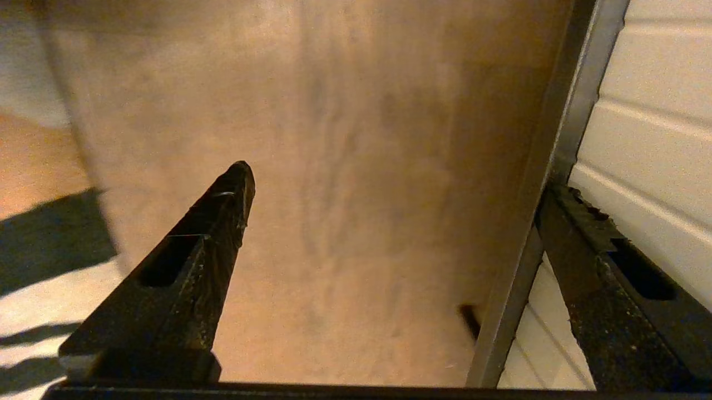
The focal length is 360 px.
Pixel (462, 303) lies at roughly 52.3 cm from the camera.
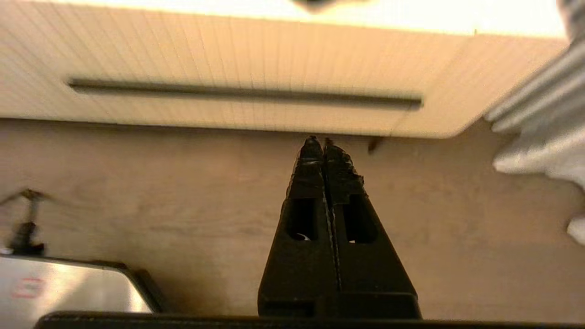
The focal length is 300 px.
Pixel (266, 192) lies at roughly 71.7 cm from the camera.
